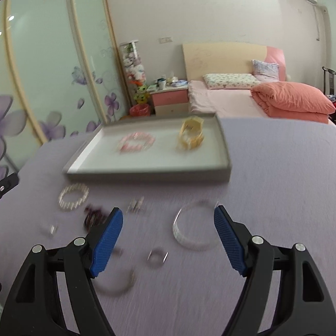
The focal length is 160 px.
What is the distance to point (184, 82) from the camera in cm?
181.4

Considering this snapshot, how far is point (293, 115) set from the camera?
88.3cm

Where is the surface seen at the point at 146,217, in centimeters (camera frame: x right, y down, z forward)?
(-3.1, 7.1, 21.9)

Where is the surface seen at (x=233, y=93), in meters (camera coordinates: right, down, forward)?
(0.662, -0.752, 1.387)

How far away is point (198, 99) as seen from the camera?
4.570 ft

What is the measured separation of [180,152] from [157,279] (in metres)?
0.23

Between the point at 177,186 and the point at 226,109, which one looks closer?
the point at 177,186

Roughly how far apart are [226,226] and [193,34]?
7.489ft

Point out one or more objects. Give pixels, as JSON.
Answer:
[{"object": "small ring", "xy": [156, 256]}, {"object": "clear bangle", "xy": [192, 227]}]

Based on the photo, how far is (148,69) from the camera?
1886mm

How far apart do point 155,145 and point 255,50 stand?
2.23 meters

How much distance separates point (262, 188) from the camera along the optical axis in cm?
21.9

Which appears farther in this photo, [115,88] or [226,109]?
[115,88]

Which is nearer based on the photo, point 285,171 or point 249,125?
point 285,171

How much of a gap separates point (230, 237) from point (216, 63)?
7.260 feet

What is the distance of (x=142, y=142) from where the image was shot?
35.9cm

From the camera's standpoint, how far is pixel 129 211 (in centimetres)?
23.1

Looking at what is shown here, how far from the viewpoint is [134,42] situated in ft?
4.99
